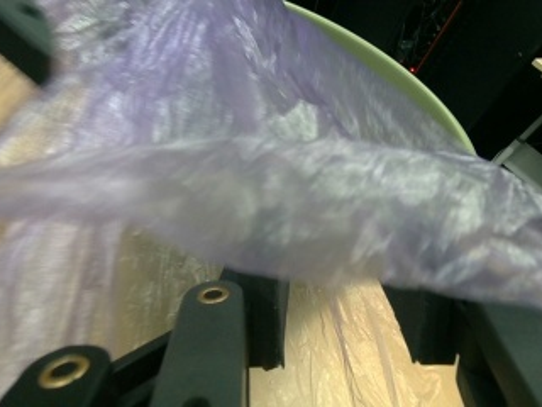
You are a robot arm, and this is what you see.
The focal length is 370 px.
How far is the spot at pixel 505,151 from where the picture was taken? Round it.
Around 168 centimetres.
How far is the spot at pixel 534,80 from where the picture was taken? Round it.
Around 150 centimetres.
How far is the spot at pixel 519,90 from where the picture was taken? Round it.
Around 151 centimetres.
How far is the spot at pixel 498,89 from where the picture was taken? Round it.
Around 147 centimetres.
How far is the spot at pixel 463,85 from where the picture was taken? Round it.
Around 163 centimetres.
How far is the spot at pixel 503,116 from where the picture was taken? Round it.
Around 163 centimetres.
